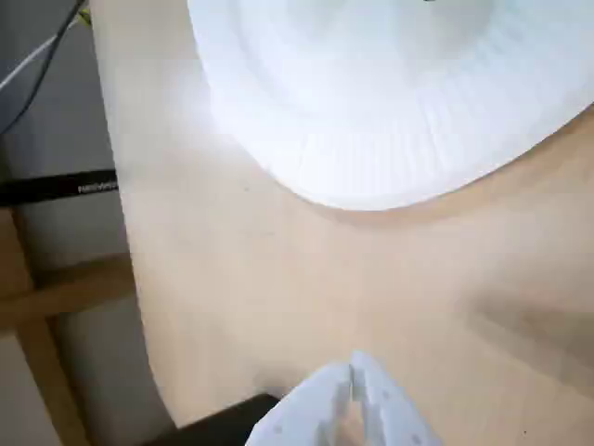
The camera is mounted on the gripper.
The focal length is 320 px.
Check whether the point at [437, 412] lies at a greater depth than the point at [341, 350].
(A) Yes
(B) No
(B)
Give the depth of the point at [374, 348] relative to the camera.
(A) 38.1cm
(B) 24.0cm
(C) 15.1cm
(C)
What's the distance to the point at [320, 214] from the camera position?
(A) 15.4cm
(B) 9.2cm
(C) 25.9cm
(A)
